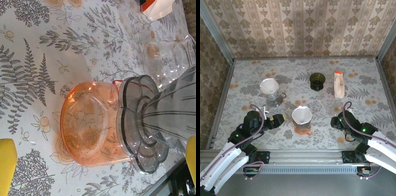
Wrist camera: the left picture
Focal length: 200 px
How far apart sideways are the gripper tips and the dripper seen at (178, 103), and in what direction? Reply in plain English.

The TCP must translate sideways to align with the dripper seen at (178, 103), by 0.059 metres right.

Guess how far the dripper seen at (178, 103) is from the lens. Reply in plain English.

From the lens, the dripper seen at (178, 103) is about 0.150 metres away.

